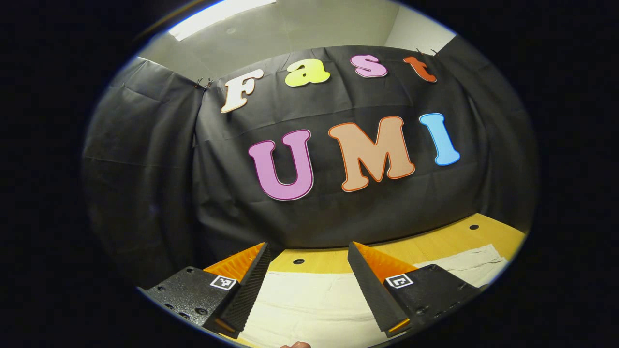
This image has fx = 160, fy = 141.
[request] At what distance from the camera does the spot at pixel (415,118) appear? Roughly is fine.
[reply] 22 in
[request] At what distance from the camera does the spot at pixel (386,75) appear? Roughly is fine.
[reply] 23 in
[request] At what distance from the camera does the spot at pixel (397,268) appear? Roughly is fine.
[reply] 3 in
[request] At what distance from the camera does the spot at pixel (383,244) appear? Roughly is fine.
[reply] 24 in
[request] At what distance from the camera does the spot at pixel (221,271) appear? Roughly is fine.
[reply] 3 in
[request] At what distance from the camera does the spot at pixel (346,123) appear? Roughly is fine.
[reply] 25 in
